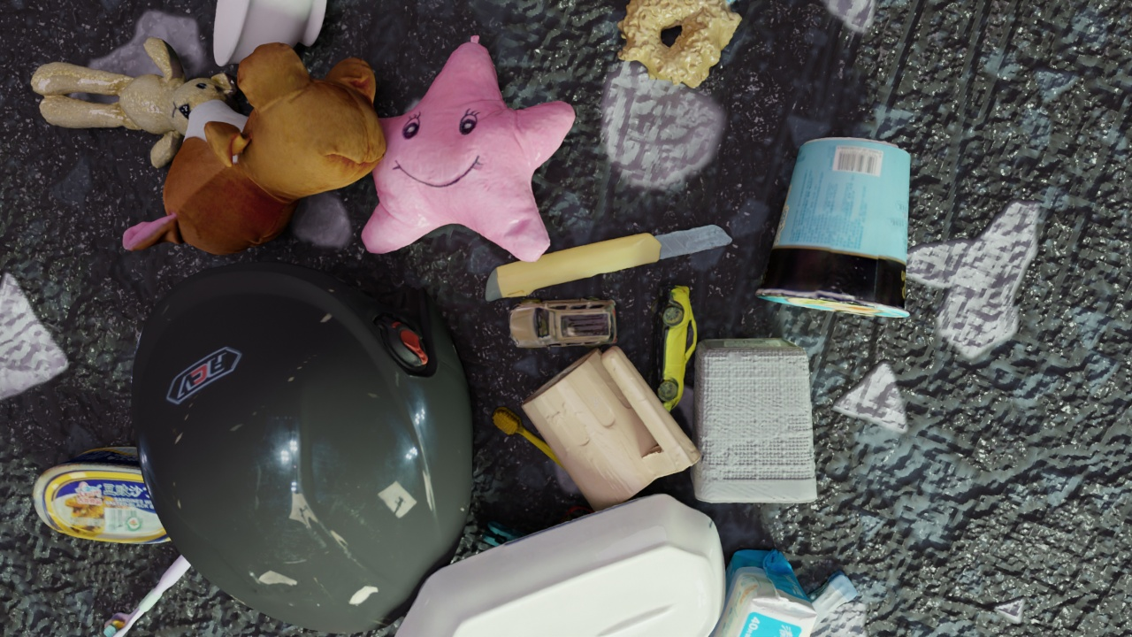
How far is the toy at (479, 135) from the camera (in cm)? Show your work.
Edges: (476, 35), (477, 233)
Real size ≈ 15.4 cm
Apparent size = √((477 − 476)² + (233 − 35)²) = 198 px
Focal length ≈ 810 px
Depth = focal length × real size ÷ apparent size = 810 × 15.4 ÷ 198 = 63.0 cm
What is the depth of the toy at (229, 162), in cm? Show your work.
Edges: (124, 246), (369, 66)
Real size ≈ 22.8 cm
Apparent size = √((369 − 124)² + (246 − 66)²) = 304 px
Depth = focal length × real size ÷ apparent size = 810 × 22.8 ÷ 304 = 60.8 cm
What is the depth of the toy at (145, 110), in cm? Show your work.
Edges: (31, 79), (233, 92)
Real size ≈ 16.4 cm
Apparent size = √((233 − 31)² + (92 − 79)²) = 202 px
Depth = focal length × real size ÷ apparent size = 810 × 16.4 ÷ 202 = 65.8 cm
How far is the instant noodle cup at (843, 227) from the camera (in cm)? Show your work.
Edges: (835, 138), (836, 312)
Real size ≈ 13.0 cm
Apparent size = √((836 − 835)² + (312 − 138)²) = 174 px
Depth = focal length × real size ÷ apparent size = 810 × 13.0 ÷ 174 = 60.5 cm
